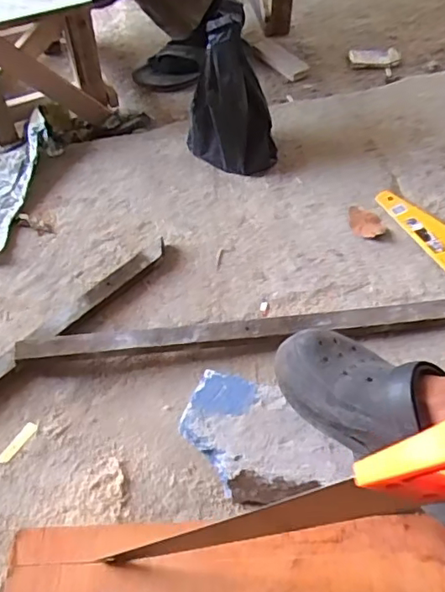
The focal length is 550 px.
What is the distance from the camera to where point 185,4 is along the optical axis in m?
1.03

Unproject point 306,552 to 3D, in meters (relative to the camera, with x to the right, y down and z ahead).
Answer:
(0.081, 0.248, 0.541)

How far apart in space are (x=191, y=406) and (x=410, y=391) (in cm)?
24.2

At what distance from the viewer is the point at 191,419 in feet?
2.07

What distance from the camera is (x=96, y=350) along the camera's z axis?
724mm

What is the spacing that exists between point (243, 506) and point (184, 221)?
455 millimetres

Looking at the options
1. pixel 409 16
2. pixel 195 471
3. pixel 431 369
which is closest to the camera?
pixel 431 369

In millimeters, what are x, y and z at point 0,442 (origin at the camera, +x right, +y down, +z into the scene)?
(-283, 186, 694)

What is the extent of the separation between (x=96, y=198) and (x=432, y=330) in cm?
57.4

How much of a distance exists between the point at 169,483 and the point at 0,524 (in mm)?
199

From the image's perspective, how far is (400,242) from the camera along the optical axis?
0.87m

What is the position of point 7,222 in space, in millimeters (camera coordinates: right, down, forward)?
(-350, -120, 884)

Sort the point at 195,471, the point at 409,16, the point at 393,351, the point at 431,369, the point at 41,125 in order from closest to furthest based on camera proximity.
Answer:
the point at 431,369, the point at 195,471, the point at 393,351, the point at 41,125, the point at 409,16

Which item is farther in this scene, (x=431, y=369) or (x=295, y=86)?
(x=295, y=86)

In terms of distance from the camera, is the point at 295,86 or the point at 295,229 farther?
the point at 295,86

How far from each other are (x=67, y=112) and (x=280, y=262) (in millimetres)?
510

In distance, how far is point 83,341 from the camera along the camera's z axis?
723mm

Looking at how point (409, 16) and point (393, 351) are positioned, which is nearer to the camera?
point (393, 351)

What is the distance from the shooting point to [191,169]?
3.198 feet

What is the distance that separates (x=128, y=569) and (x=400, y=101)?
38.42 inches

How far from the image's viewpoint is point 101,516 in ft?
2.10

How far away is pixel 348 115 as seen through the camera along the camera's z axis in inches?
42.80

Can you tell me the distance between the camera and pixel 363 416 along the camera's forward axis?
0.56 m
